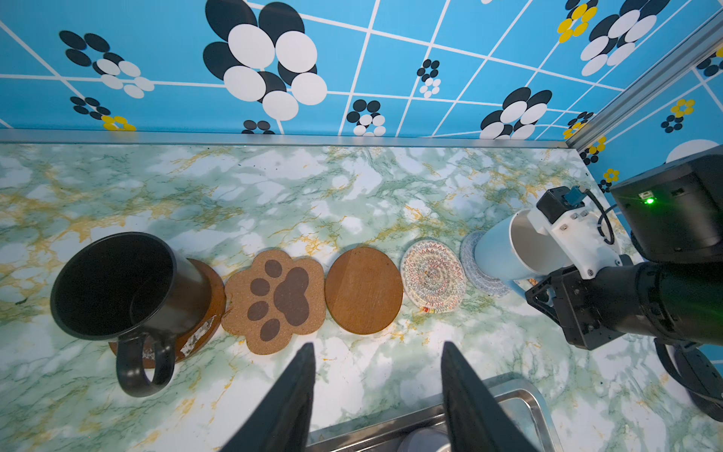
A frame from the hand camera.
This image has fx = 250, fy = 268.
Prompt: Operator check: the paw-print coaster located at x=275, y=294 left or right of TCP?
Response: left

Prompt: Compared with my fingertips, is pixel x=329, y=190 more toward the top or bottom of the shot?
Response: Top

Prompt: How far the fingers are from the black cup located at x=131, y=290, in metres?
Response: 0.313

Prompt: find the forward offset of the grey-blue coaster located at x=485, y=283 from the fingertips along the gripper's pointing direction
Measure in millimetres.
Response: 247

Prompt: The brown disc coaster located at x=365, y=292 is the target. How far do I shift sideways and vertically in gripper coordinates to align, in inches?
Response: 0.4 to the left; 6.4 down

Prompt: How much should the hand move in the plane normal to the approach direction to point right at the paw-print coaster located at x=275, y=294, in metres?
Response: 0.127 to the left; 0.147 down

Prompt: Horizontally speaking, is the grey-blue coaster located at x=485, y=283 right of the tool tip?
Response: Yes

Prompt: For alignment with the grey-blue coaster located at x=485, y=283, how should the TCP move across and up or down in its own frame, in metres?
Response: 0.177 to the right; 0.187 down

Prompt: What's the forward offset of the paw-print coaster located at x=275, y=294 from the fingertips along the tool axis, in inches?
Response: 7.2

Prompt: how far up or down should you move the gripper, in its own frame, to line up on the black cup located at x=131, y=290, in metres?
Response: 0.104 down

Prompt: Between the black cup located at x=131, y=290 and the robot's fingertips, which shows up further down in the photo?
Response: The robot's fingertips

